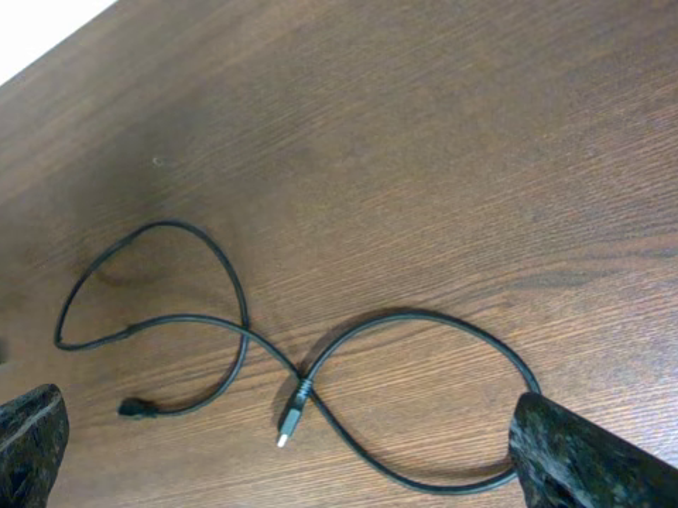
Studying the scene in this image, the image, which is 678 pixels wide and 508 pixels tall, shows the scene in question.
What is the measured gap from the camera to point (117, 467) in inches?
15.47

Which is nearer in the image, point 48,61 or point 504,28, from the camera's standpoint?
point 504,28

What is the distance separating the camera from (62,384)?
1.392 feet

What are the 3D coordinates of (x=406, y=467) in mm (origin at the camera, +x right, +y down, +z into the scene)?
(45, 147, 321)

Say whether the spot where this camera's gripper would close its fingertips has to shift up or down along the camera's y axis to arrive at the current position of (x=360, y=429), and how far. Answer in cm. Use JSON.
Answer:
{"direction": "down", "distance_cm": 9.2}

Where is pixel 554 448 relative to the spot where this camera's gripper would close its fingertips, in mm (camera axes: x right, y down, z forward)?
(48, 0, -9)

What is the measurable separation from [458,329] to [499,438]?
7.3cm

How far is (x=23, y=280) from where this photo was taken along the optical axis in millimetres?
458

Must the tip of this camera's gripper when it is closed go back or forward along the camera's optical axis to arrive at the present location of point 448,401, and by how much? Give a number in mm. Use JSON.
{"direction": "forward", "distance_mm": 224}

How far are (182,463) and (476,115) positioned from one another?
0.360 m

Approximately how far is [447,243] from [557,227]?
6.9 centimetres

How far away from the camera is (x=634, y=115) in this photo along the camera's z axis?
12.05 inches

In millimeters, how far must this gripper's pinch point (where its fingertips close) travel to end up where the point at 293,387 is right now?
268

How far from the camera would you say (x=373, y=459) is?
1.069ft

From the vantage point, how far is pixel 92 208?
0.438 meters

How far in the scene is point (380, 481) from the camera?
1.066 ft

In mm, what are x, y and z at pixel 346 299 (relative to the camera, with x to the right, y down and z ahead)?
(5, 34, 348)

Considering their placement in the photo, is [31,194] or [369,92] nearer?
[369,92]

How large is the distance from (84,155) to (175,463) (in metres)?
0.316

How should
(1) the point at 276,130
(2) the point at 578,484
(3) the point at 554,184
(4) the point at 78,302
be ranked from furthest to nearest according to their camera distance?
(4) the point at 78,302 > (1) the point at 276,130 > (3) the point at 554,184 > (2) the point at 578,484

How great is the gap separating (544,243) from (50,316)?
452 mm

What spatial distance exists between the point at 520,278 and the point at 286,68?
0.251m

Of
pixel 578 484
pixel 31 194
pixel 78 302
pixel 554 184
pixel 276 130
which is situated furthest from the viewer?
pixel 31 194

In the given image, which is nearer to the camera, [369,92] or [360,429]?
[360,429]

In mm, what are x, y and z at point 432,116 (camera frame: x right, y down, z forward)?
(68, -101, 345)

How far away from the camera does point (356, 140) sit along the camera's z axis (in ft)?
1.184

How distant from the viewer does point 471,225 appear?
32.8 cm
